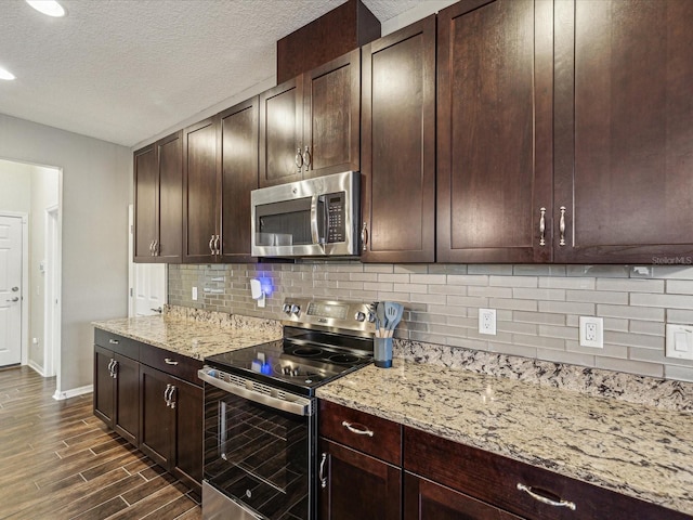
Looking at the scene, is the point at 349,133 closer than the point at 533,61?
No

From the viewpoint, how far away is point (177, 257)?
2871mm

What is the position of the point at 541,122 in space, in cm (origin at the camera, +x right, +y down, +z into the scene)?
(69, -48, 124)

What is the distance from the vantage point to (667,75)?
104 centimetres

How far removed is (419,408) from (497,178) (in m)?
0.90

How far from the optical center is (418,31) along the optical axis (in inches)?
60.8

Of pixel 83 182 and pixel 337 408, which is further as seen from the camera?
pixel 83 182

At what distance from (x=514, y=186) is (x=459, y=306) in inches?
27.4

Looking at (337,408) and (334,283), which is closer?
(337,408)

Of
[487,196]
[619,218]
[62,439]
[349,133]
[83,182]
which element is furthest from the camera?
[83,182]

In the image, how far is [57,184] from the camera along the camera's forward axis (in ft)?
13.1

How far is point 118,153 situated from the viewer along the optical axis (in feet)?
14.1

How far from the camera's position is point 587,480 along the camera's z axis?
91 cm

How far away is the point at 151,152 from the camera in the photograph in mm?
3127

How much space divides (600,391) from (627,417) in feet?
0.61

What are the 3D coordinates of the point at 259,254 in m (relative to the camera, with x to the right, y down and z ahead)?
(-0.53, -0.04, 2.16)

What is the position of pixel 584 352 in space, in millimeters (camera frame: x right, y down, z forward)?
(972, 379, 1447)

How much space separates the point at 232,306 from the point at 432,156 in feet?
7.02

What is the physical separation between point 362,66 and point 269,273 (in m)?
1.59

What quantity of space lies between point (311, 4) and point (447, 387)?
80.6 inches

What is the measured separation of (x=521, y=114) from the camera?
4.22 feet

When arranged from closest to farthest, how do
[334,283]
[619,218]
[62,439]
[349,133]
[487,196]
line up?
1. [619,218]
2. [487,196]
3. [349,133]
4. [334,283]
5. [62,439]

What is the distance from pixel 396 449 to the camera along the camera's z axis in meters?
1.25
